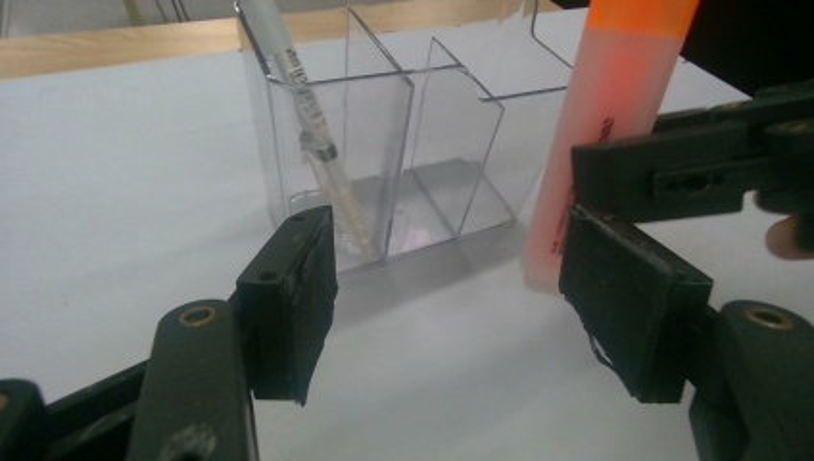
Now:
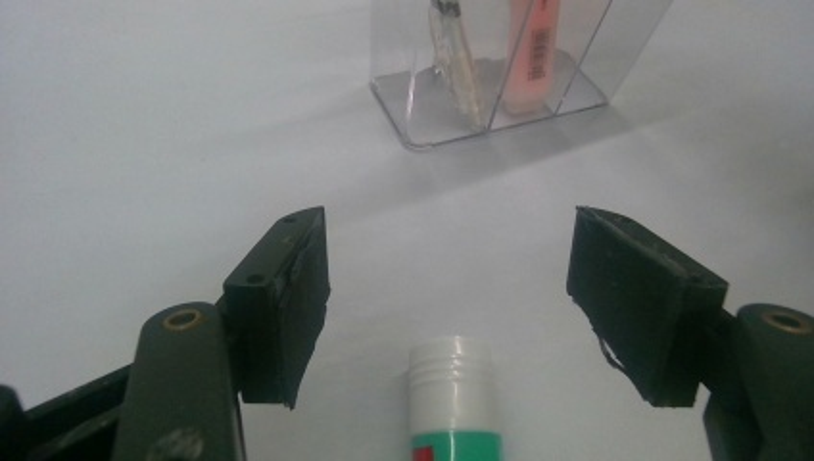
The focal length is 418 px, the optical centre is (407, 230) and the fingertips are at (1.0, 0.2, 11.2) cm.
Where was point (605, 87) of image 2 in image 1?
[512, 200]
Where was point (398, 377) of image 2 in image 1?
out of view
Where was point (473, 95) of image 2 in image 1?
[359, 229]
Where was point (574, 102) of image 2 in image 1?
[478, 220]
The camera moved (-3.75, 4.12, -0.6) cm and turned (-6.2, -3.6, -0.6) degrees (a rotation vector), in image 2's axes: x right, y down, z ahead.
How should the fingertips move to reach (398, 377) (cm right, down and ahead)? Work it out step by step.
Same point in image 1: out of view, so can't triangulate
Estimated depth ≈ 13.9 cm
Right of the camera = (x - centre x) × depth / focal length = (398 - 407) × 13.9 / 418 = -0.3 cm
Down from the camera = (y - centre y) × depth / focal length = (377 - 230) × 13.9 / 418 = 4.9 cm
From the fingertips = (right, down, depth) - fingertips = (-0.3, 4.9, 13.9) - (1.0, 0.2, 11.2) = (-1.3, 4.7, 2.7) cm
Between the fingers? no
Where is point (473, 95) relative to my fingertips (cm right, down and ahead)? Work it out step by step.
Same point in image 1: (359, 229)
Lens distortion: small
Corrected for the turn = (359, 229) rotated by (6.2, 3.6, 0.6) degrees = (386, 183)
Disparity in y = 183 - 95 = 88 px
Pixels from centre = 183 - 230 = -47 px
Depth = (focal length × move down - pixels from centre × move ahead) / disparity = (418 × 4.12 - (-47) × (-0.6)) / 88 = (1722.16 - 28.2) / 88 = 1693.96 / 88 = 19.2 cm
Right of the camera = (x - centre x) × depth / focal length = (473 - 407) × 19.2 / 418 = 3.0 cm
Down from the camera = (y - centre y) × depth / focal length = (95 - 230) × 19.2 / 418 = -6.2 cm
From the fingertips = (right, down, depth) - fingertips = (3.0, -6.2, 19.2) - (1.0, 0.2, 11.2) = (2.0, -6.4, 8.0) cm
Between the fingers? no
